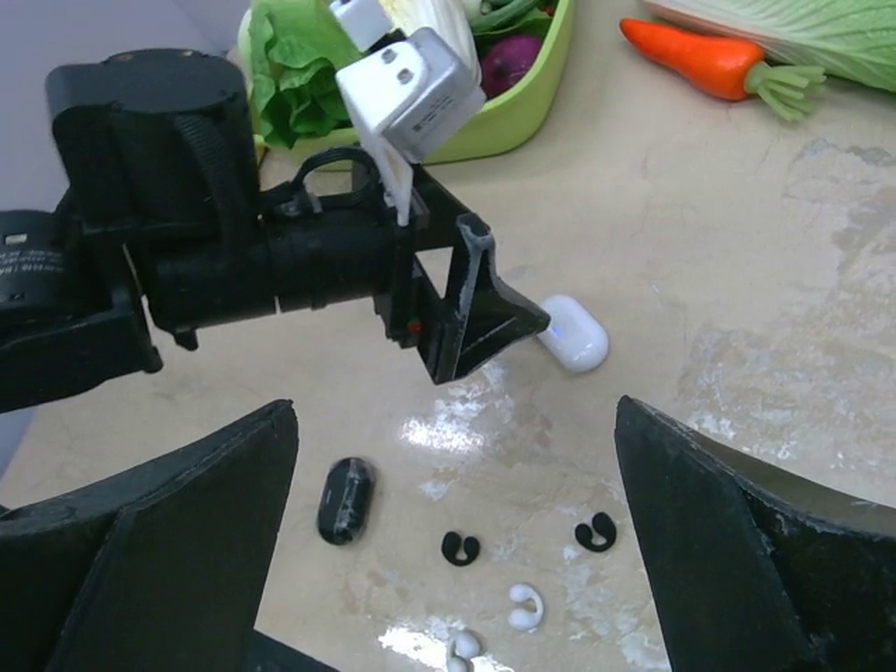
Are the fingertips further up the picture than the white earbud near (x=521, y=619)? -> Yep.
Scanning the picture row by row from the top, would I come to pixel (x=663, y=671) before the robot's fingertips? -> Nope.
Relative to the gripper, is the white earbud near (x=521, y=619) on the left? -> Nope
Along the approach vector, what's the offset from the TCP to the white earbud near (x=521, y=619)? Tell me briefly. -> 8 mm forward.
